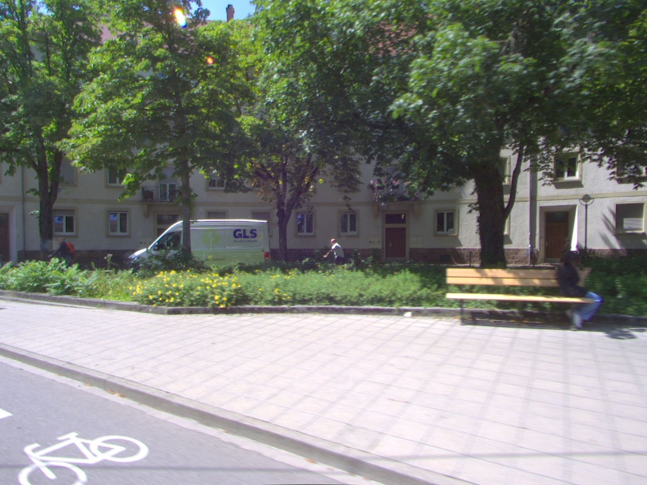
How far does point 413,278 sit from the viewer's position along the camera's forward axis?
27.2ft

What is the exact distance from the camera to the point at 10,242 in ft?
75.5

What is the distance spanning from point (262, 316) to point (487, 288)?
418 cm

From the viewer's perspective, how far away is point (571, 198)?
23813mm

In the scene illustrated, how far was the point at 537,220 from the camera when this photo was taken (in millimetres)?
24522

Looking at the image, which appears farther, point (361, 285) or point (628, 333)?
point (361, 285)

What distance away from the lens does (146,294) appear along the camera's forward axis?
816 centimetres

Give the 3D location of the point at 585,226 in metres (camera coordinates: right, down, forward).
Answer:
(15.08, -0.84, 23.48)

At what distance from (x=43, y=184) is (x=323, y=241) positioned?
16.5 meters

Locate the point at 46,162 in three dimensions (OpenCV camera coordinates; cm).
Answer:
(-1439, -399, 2016)

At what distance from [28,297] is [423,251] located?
2167cm

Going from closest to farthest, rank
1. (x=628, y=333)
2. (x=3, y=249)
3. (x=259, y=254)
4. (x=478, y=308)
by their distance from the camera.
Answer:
(x=628, y=333) < (x=478, y=308) < (x=259, y=254) < (x=3, y=249)

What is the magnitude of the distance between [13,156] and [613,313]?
24.7m

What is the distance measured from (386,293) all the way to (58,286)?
885 centimetres

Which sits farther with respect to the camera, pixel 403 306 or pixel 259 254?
pixel 259 254

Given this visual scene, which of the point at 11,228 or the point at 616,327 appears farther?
the point at 11,228

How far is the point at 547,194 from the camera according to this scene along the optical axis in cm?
2431

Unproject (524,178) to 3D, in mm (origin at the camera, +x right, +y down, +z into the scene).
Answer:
(12258, -3772, 24787)

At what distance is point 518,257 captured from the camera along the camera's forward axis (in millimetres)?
24814

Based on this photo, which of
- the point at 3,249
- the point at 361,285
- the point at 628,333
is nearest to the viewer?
the point at 628,333

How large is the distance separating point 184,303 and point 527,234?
2276 cm

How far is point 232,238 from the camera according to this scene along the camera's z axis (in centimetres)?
1601

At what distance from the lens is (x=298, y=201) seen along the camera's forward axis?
22691 millimetres
